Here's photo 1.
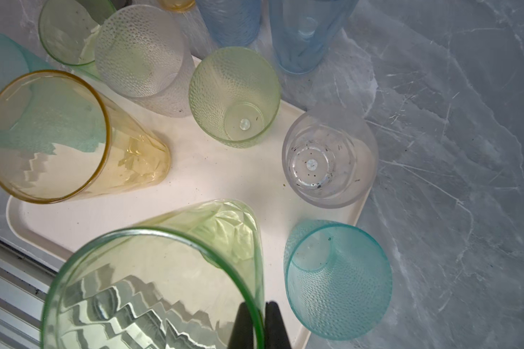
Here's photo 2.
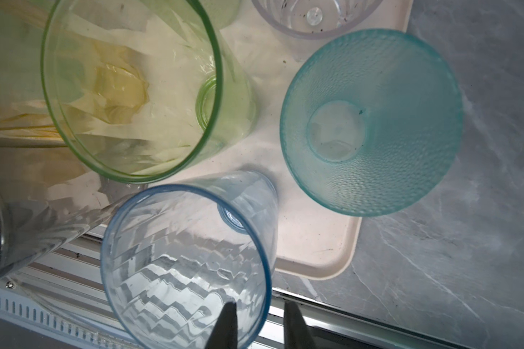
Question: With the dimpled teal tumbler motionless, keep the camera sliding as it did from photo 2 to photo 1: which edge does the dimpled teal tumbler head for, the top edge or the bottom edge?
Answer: the bottom edge

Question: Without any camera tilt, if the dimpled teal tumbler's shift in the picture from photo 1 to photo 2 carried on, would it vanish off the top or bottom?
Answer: top

